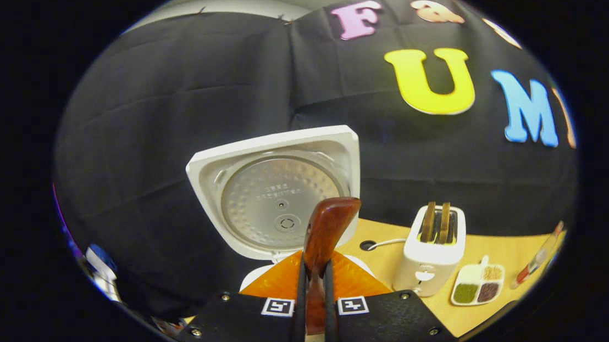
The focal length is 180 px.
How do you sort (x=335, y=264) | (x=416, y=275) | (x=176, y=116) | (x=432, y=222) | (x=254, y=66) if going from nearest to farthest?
(x=335, y=264)
(x=416, y=275)
(x=432, y=222)
(x=176, y=116)
(x=254, y=66)

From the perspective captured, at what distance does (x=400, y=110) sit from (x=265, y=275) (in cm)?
68.8

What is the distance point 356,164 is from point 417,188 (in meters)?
0.557

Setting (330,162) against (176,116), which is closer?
(330,162)

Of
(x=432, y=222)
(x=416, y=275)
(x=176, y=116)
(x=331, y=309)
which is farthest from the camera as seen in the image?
(x=176, y=116)

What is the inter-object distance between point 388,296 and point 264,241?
236mm

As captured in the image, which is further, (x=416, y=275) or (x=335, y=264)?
(x=416, y=275)

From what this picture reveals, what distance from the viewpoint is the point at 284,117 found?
3.086ft

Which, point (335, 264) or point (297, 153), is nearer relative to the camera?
point (335, 264)

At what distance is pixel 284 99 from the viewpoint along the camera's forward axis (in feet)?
2.953

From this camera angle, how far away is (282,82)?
877mm

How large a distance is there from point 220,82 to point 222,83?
14 mm

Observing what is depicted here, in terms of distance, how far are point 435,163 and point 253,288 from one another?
2.289 feet

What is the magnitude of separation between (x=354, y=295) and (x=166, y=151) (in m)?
0.859

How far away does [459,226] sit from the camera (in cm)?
23.8

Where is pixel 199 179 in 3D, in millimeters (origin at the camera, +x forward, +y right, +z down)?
(207, -142, 11)

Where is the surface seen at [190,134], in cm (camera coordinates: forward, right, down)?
(67.0, -52.0, -19.3)

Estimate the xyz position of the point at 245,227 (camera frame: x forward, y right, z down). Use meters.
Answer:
(0.248, -0.091, 0.098)

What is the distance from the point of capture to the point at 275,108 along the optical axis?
0.898 meters

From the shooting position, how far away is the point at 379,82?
0.566 meters

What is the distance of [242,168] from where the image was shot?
0.711ft

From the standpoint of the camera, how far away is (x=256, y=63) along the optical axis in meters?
0.782

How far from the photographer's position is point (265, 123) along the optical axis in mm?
882
